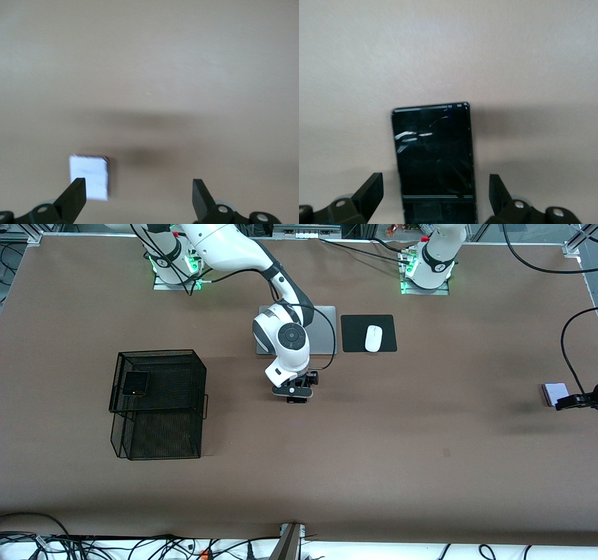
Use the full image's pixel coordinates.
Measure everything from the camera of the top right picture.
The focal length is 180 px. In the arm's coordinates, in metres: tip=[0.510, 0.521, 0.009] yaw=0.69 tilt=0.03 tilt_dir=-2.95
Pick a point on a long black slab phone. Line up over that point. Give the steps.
Long black slab phone: pixel (435, 163)
Where the gripper would land: (438, 174)
Offset right in the picture ≈ -0.003 m
Offset up in the picture ≈ 0.010 m
Picture right, in the arm's axes = (cos(yaw), sin(yaw)) = (cos(0.69), sin(0.69)) = (0.771, 0.637)
Picture up, in the arm's axes = (-sin(yaw), cos(yaw)) = (-0.637, 0.771)
Move = offset right · picture right + offset up · picture up = -0.003 · (0.771, 0.637) + 0.010 · (-0.637, 0.771) = (-0.009, 0.006) m
Goal = tip + move = (0.510, 0.521) + (-0.009, 0.006) = (0.501, 0.527) m
Distance to move = √((-0.009)² + 0.006²) = 0.011 m
Already lined up (within 0.02 m)? 0.011 < 0.02, so yes
